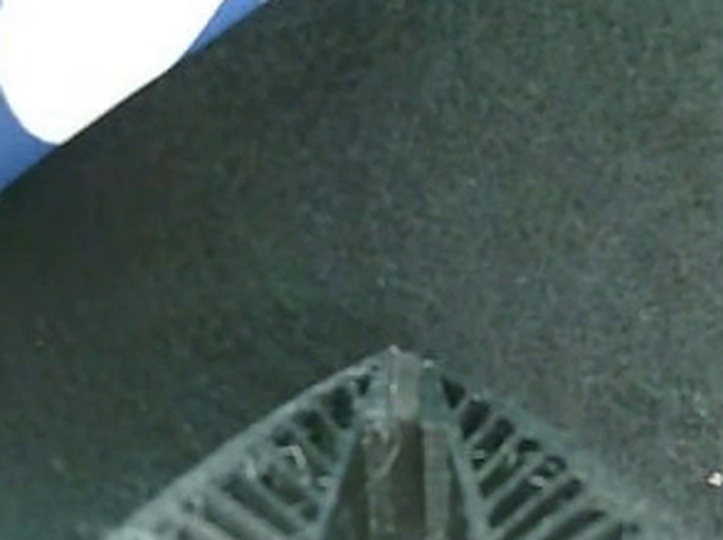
**Question:** In this photo, does point (124, 361) lie less than 0.3m from the point the shot was taken from? Answer yes or no.
**Answer:** yes

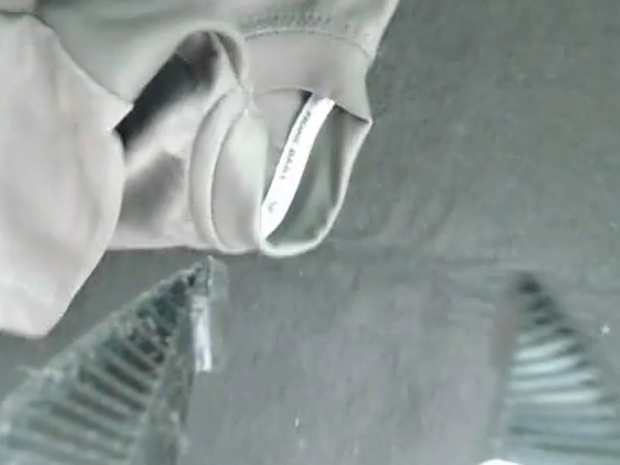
**Question:** In this photo, does point (322, 291) lie less than 0.2m from the point the shot was taken from? Answer yes or no.
**Answer:** no

